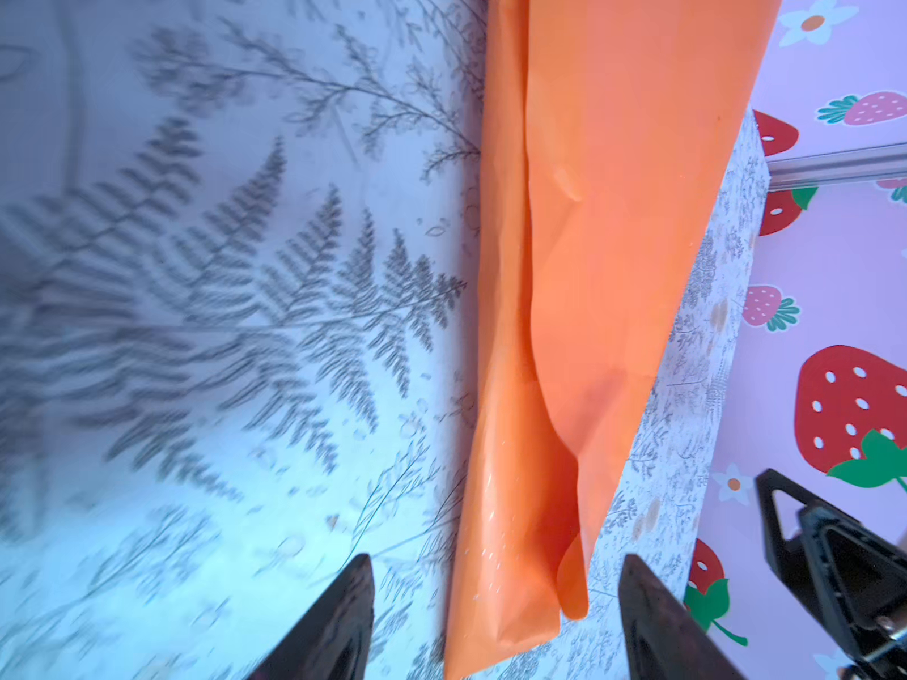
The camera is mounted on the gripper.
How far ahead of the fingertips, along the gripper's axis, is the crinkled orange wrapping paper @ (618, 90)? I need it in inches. 5.0
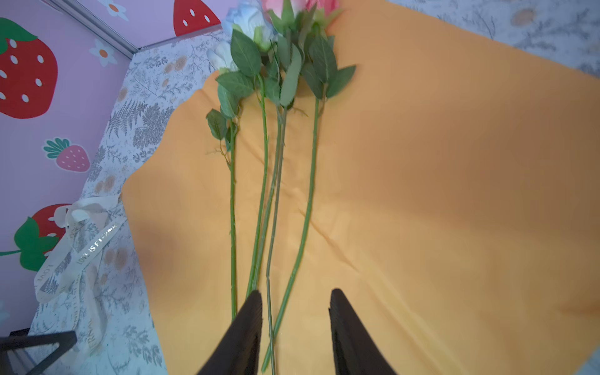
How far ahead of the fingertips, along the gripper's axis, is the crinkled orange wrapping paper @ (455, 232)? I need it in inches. 3.8
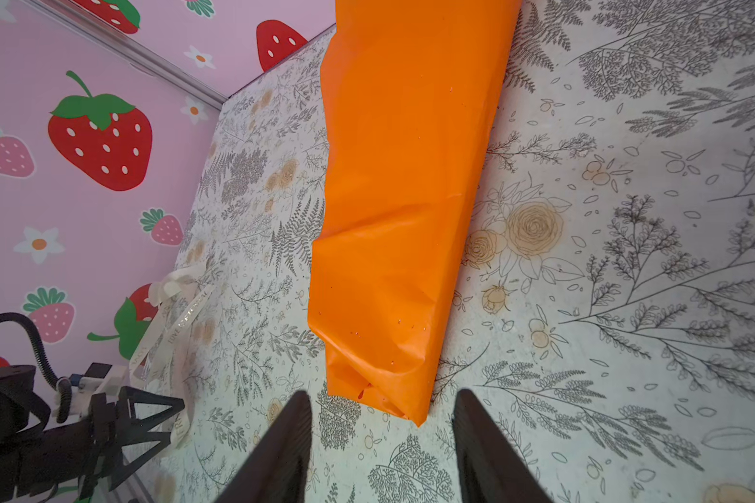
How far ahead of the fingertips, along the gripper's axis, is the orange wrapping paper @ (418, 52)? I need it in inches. 10.9
